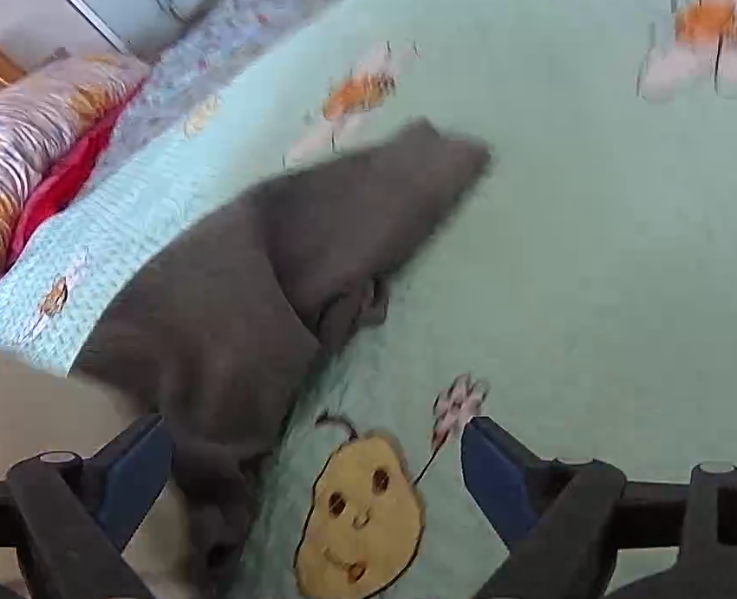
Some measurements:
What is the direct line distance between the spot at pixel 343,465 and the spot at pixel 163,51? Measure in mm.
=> 2632 millimetres.
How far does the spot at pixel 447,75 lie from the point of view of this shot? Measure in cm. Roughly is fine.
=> 52 centimetres.
